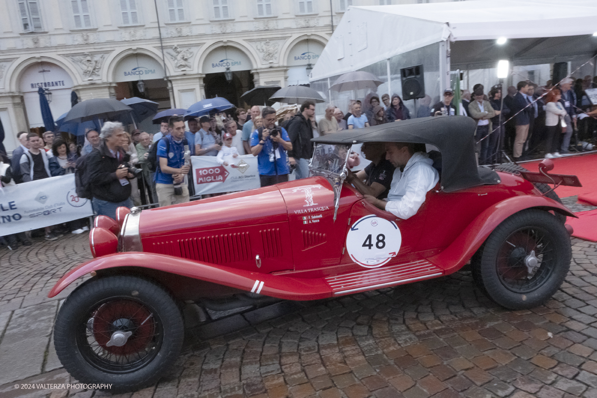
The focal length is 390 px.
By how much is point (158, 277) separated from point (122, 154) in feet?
8.23

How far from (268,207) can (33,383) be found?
218 centimetres

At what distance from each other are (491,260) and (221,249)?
2158 mm

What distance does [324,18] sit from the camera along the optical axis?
19375 millimetres

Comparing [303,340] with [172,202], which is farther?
[172,202]

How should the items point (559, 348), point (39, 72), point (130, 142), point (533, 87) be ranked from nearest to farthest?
point (559, 348)
point (130, 142)
point (533, 87)
point (39, 72)

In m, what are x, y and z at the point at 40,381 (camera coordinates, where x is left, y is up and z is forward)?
(1.93, -1.37, 2.92)

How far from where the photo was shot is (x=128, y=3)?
17.7 meters

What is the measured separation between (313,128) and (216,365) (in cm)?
586

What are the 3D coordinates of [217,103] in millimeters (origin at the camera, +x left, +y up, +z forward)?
(1805, 2127, 8703)

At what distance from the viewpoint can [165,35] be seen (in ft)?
59.9

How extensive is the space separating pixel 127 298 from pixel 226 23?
61.0 feet

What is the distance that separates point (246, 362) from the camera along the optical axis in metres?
2.91

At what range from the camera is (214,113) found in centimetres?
977

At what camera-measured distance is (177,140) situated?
5672 millimetres

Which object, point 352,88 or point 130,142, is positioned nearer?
point 130,142

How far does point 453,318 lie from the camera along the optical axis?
3225 mm

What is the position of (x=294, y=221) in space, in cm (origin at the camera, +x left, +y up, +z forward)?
(3, -17, 308)

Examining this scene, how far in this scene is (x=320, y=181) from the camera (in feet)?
11.2

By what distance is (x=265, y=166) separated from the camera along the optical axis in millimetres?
5980

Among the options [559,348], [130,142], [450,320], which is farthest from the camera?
[130,142]

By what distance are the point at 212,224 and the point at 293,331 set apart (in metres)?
1.14

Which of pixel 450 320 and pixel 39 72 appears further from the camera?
pixel 39 72
